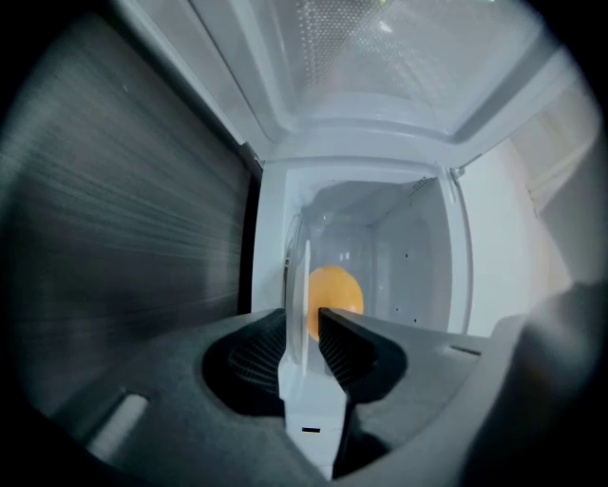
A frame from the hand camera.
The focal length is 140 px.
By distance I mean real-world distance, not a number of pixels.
Euclidean distance the spot at x=352, y=150 to the spot at x=239, y=135: 4.2 inches
estimated depth of the spot at x=250, y=113: 3.2 inches
the spot at x=395, y=180 camera range: 5.9 inches
Euclidean distance the spot at x=250, y=113 to the spot at x=208, y=244: 4.2 inches
camera depth of the spot at x=352, y=150: 5.0 inches
farther item, the spot at x=239, y=135 vs the spot at x=298, y=149: the spot at x=298, y=149
depth at the spot at x=266, y=143: 4.6 inches
viewer distance to the spot at x=208, y=244: 4.0 inches
